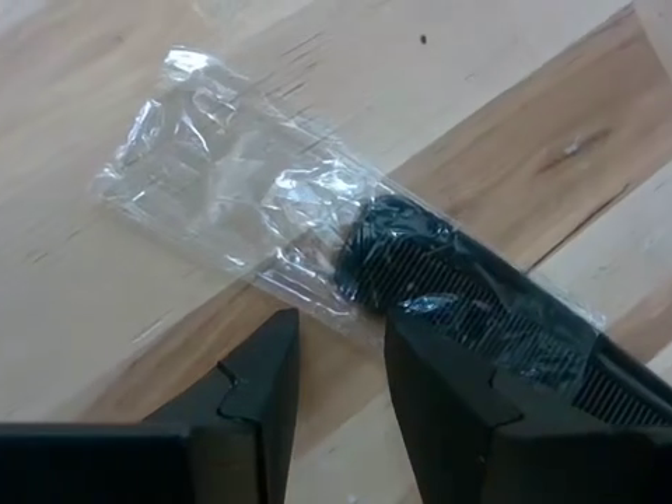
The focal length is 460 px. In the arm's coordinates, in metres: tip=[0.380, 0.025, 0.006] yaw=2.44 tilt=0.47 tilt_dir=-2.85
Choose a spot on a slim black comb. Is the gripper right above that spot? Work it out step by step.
Slim black comb: pixel (464, 300)
Spot straight below the gripper: (340, 335)
Gap right in the image ≈ 0.026 m
Gap up in the image ≈ 0.009 m
Image right, in the arm's axes = (cos(yaw), sin(yaw)) = (cos(2.44), sin(2.44)) = (-0.764, 0.645)
Image up, in the arm's axes = (-sin(yaw), cos(yaw)) = (-0.645, -0.764)
Move = gap right × image right + gap up × image up = 0.026 × (-0.764, 0.645) + 0.009 × (-0.645, -0.764) = (-0.026, 0.010) m
New position = tip + move = (0.380, 0.025) + (-0.026, 0.010) = (0.354, 0.035) m
Distance to move = √((-0.026)² + 0.010²) = 0.028 m
Lined up (within 0.02 m)? 0.028 ≥ 0.02, so no
